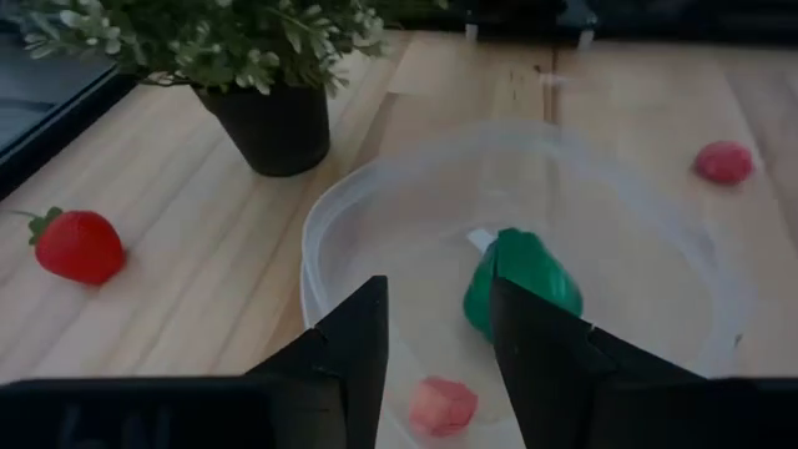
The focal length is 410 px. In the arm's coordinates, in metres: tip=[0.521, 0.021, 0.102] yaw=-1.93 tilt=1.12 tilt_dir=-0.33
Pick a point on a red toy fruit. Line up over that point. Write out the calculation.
Red toy fruit: pixel (76, 241)
Going straight down, the gripper lands at: (436, 404)
Gap right in the image ≈ -0.202 m
Gap up in the image ≈ 0.092 m
Image right, in the arm's axes = (cos(yaw), sin(yaw)) = (cos(-1.93), sin(-1.93)) = (-0.352, -0.936)
Image up, in the arm's axes = (-sin(yaw), cos(yaw)) = (0.936, -0.352)
Move = gap right · image right + gap up · image up = -0.202 · (-0.352, -0.936) + 0.092 · (0.936, -0.352) = (0.157, 0.157) m
Target = tip + move = (0.521, 0.021) + (0.157, 0.157) = (0.678, 0.178) m
Distance to move = √(0.157² + 0.157²) = 0.222 m
Lined up already (within 0.02 m)? 0.222 ≥ 0.02, so no
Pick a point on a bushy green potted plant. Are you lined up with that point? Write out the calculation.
Bushy green potted plant: pixel (253, 50)
Going straight down, the gripper lands at: (436, 404)
Gap right in the image ≈ -0.072 m
Gap up in the image ≈ 0.111 m
Image right, in the arm's axes = (cos(yaw), sin(yaw)) = (cos(-1.93), sin(-1.93)) = (-0.352, -0.936)
Image up, in the arm's axes = (-sin(yaw), cos(yaw)) = (0.936, -0.352)
Move = gap right · image right + gap up · image up = -0.072 · (-0.352, -0.936) + 0.111 · (0.936, -0.352) = (0.129, 0.028) m
Target = tip + move = (0.521, 0.021) + (0.129, 0.028) = (0.650, 0.049) m
Distance to move = √(0.129² + 0.028²) = 0.132 m
Lined up (within 0.02 m)? 0.132 ≥ 0.02, so no
